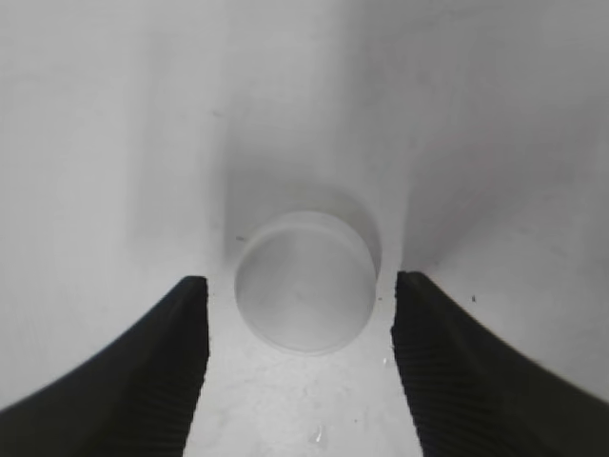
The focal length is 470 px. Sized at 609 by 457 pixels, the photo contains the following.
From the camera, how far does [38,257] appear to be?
13.9 centimetres

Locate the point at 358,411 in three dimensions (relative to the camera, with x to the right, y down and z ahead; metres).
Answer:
(0.016, 0.060, 0.141)

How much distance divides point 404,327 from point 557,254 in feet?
0.152

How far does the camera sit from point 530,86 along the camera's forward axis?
0.113 m

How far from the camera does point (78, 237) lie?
136 millimetres

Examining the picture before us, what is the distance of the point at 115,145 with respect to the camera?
12.7cm

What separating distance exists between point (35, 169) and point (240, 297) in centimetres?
6.7

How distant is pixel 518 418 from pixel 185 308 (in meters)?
0.065

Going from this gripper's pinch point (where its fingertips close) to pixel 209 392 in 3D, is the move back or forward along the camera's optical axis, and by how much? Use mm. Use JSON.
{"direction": "forward", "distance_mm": 24}

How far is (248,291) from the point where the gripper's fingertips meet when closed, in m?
0.020

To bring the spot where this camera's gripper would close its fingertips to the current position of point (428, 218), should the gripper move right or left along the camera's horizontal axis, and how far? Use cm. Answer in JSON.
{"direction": "right", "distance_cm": 3.3}

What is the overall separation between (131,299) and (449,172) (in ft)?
0.320

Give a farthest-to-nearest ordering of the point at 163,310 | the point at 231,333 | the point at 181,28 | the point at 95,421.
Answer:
the point at 231,333
the point at 181,28
the point at 163,310
the point at 95,421

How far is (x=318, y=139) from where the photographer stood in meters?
0.121

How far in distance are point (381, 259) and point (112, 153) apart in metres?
0.079

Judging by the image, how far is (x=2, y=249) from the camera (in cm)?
14.0

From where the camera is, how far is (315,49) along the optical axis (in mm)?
115

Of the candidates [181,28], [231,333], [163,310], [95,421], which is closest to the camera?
[95,421]

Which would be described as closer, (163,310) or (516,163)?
(163,310)

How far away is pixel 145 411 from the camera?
0.252ft

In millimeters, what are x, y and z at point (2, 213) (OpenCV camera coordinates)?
(-88, 1, 136)

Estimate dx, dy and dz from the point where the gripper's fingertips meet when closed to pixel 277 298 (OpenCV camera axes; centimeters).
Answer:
(-0.7, -0.1, 1.2)

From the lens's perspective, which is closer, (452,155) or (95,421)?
(95,421)

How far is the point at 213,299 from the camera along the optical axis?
0.137 m

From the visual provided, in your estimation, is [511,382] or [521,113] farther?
[521,113]

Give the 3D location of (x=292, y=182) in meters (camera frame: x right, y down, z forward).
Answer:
(-0.004, -0.008, 0.125)

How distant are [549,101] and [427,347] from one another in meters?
0.066
